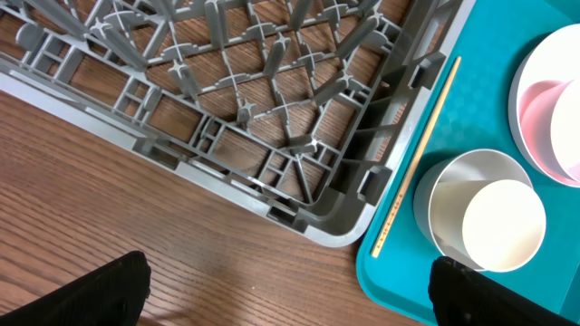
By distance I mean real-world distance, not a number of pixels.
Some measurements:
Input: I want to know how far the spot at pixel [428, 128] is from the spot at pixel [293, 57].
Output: Around 16.3 cm, point to point.
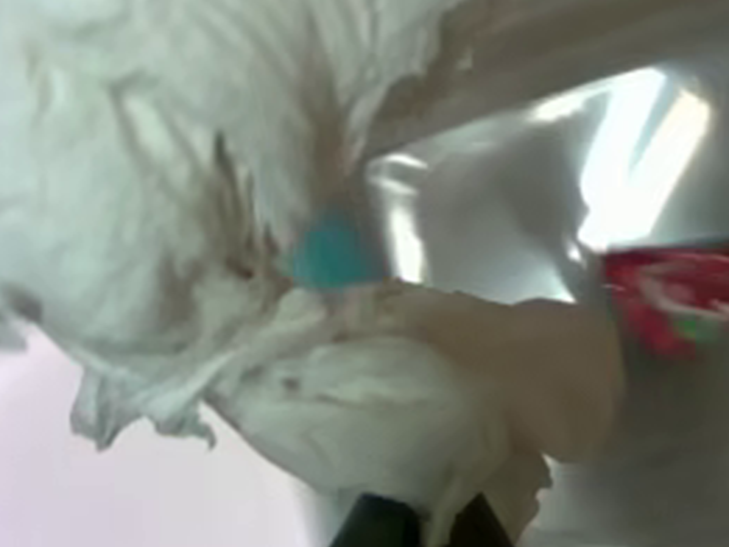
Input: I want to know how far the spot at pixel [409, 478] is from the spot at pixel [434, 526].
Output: Around 0.8 cm, point to point.
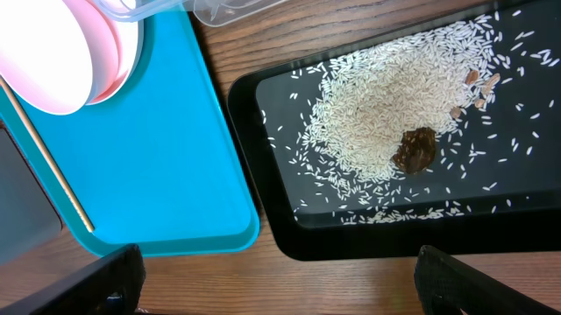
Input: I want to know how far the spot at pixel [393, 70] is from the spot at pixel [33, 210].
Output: Around 50.0 cm, point to point.
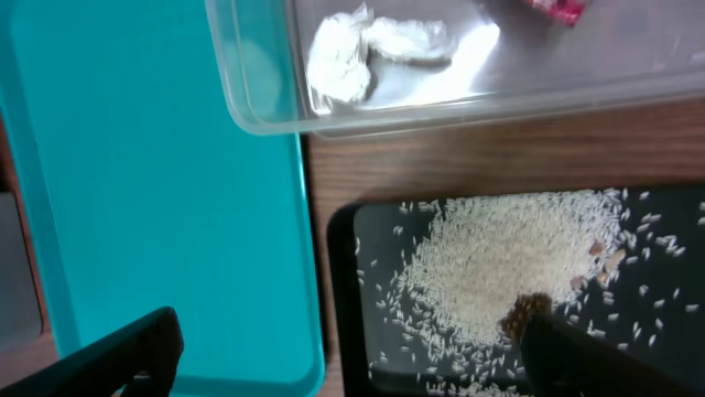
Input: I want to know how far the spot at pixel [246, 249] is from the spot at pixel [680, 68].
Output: Around 33.9 cm, point to point.
